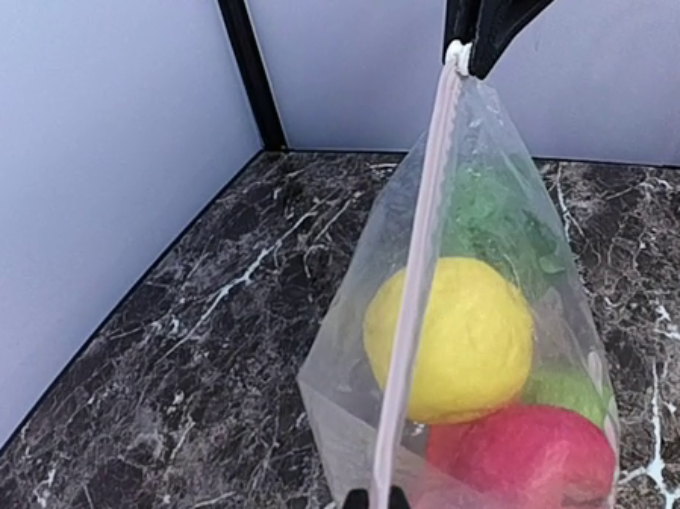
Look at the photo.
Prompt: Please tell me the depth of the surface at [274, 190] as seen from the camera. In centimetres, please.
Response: 73.6 centimetres

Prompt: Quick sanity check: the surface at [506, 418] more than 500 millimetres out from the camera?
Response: no

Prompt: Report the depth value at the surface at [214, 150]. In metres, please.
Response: 0.782 metres

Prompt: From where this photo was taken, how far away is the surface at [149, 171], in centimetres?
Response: 67.1 centimetres

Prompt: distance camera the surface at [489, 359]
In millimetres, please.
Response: 208 millimetres

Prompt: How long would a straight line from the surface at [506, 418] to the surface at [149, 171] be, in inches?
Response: 23.4 inches

